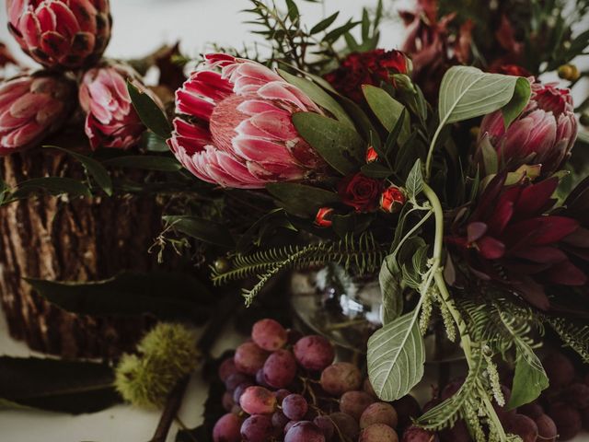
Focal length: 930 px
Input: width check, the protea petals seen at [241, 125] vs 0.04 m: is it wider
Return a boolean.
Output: True
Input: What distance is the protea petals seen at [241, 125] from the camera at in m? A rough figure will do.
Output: 0.53
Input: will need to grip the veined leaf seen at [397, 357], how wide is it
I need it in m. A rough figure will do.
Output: 0.03
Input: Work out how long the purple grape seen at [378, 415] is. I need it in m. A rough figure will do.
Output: 0.02
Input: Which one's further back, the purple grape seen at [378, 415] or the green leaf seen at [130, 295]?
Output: green leaf
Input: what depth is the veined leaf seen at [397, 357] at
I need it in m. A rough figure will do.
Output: 0.53
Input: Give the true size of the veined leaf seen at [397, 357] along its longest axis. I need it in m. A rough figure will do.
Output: 0.05
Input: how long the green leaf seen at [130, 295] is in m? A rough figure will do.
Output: 0.15
